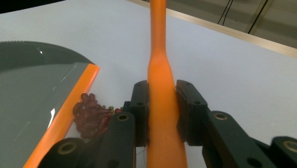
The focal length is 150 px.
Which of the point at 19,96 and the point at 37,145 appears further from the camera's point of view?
the point at 19,96

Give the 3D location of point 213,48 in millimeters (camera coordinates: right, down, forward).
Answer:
(128, -68, 295)

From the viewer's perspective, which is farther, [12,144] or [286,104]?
[286,104]

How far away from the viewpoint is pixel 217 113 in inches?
2.81

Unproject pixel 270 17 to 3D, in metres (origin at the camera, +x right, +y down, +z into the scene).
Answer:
(0.895, -0.486, 1.104)

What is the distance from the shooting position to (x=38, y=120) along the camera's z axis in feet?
0.535

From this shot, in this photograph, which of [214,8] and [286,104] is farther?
[214,8]

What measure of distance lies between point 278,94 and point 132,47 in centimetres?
23.8

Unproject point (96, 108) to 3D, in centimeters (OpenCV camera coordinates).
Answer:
(-6.1, 2.9, 17.7)

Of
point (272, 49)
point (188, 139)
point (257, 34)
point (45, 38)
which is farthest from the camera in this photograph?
point (257, 34)

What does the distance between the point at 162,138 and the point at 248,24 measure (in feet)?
4.752

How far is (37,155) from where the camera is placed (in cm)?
13.8

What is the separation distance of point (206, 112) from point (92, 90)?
161 millimetres

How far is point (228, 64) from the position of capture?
0.261 meters

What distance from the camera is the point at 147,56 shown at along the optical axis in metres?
0.264

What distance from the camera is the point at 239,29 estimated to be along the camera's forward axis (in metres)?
1.237

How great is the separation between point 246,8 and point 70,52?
1349 millimetres

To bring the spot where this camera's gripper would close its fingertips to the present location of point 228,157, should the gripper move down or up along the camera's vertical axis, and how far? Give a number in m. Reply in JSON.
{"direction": "down", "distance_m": 0.018}

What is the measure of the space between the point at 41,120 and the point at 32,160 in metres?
0.043

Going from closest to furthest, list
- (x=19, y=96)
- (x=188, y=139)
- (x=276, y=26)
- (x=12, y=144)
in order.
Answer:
(x=188, y=139) < (x=12, y=144) < (x=19, y=96) < (x=276, y=26)

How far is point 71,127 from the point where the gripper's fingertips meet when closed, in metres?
0.110

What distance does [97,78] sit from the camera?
217 mm

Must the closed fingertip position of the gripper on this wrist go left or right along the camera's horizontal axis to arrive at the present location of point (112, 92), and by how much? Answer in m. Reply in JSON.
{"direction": "left", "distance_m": 0.056}

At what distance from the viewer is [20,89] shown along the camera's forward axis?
0.632 ft

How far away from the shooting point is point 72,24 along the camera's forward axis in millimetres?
331

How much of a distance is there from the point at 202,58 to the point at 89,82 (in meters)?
0.192

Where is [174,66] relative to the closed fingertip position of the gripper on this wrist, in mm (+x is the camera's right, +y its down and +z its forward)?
(34, -35, 136)
